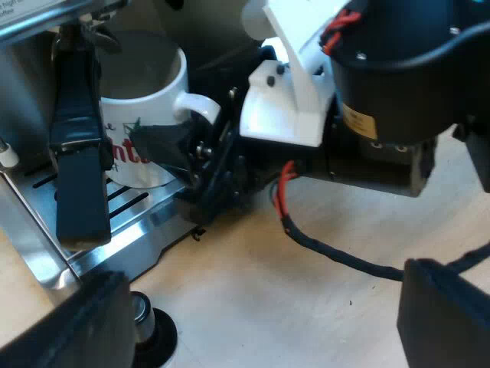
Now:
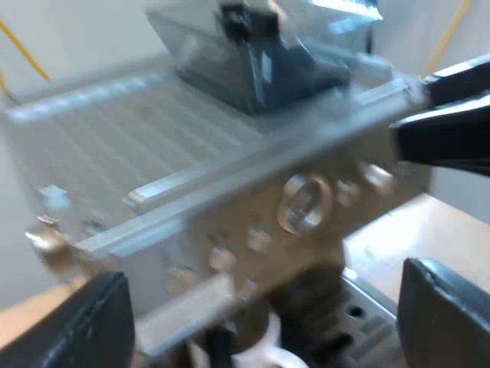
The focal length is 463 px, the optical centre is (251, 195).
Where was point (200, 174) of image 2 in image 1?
out of view
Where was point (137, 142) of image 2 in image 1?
out of view
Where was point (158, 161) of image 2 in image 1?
out of view
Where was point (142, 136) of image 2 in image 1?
out of view
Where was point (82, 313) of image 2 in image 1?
on the gripper
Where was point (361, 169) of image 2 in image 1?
out of view
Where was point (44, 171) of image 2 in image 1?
out of view
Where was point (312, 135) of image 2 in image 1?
out of view
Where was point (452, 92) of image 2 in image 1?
out of view
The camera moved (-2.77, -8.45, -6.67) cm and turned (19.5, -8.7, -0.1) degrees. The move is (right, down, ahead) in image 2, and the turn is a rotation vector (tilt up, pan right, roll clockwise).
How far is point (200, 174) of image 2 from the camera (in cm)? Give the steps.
Match in image 1: out of view, so can't triangulate
Depth ≈ 28.1 cm
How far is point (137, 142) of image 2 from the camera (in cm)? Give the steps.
Match in image 1: out of view, so can't triangulate
Depth ≈ 33.2 cm
